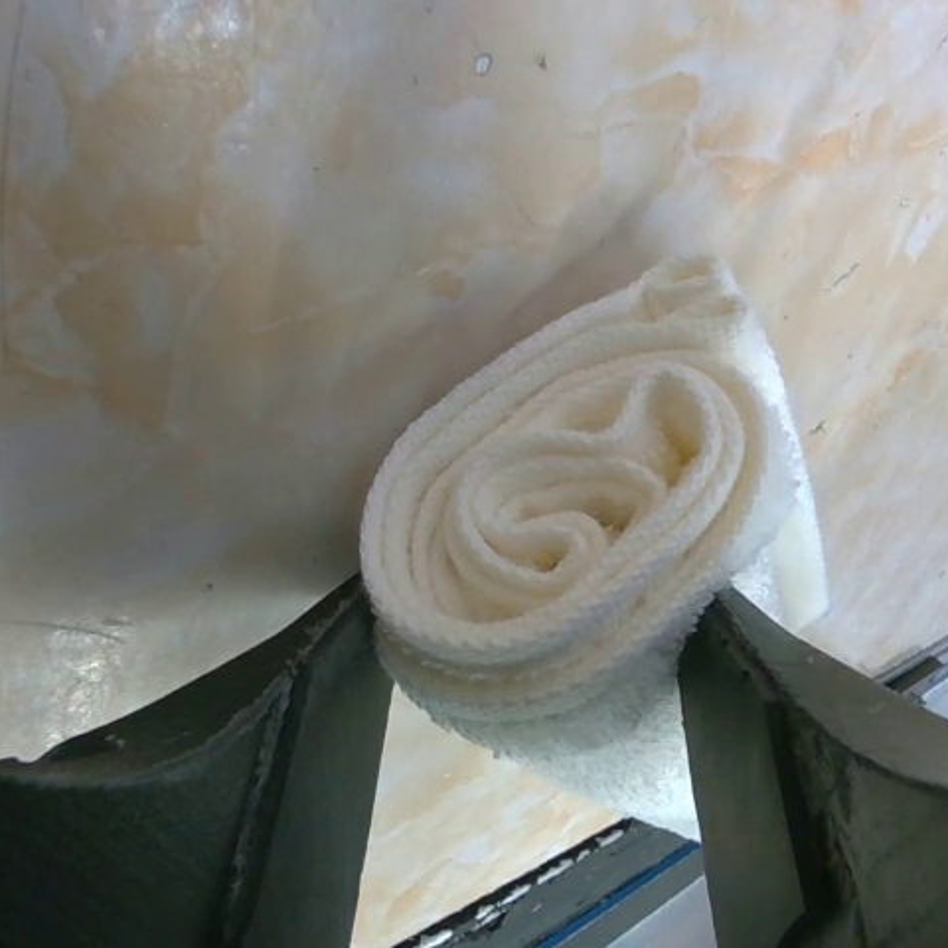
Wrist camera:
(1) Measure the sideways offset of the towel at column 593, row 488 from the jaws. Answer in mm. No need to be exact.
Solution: Best guess: 10 mm right.
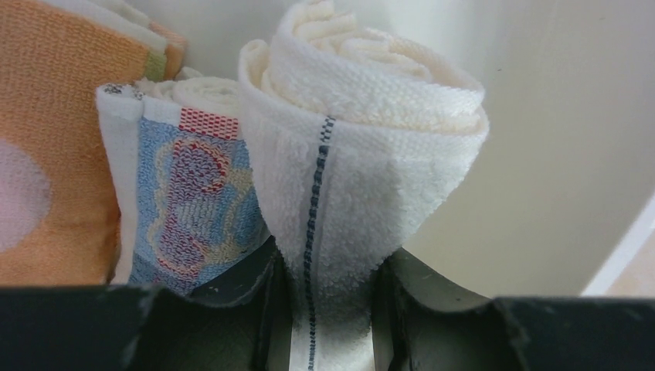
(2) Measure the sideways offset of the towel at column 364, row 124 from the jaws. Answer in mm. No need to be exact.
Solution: Best guess: 8 mm right.
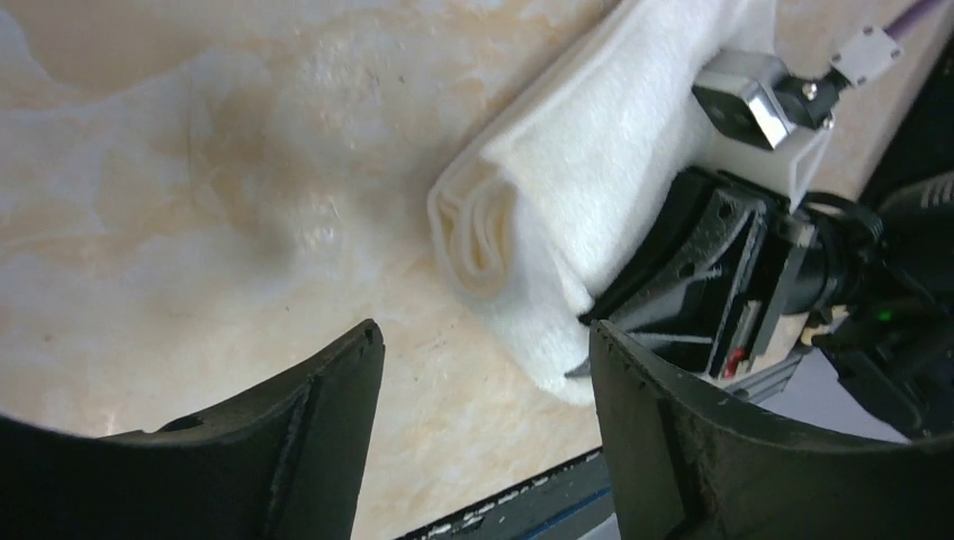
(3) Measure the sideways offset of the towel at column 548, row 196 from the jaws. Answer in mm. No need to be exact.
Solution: Best guess: 26 mm right.
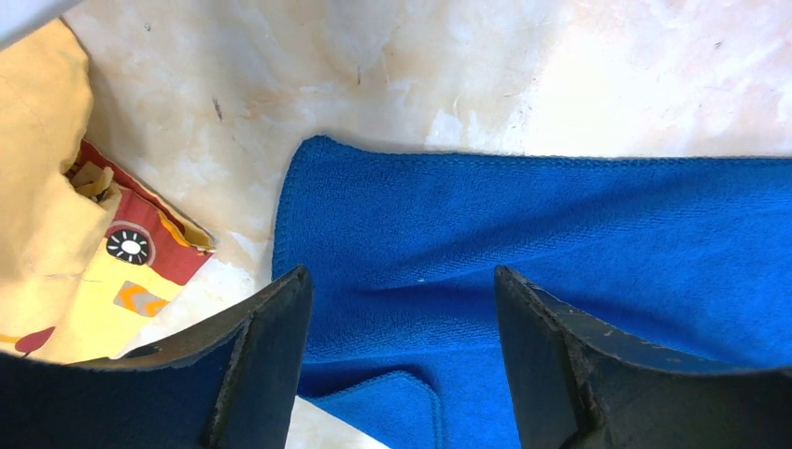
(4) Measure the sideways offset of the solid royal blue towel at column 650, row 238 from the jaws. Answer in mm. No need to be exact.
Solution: Best guess: 119 mm right.
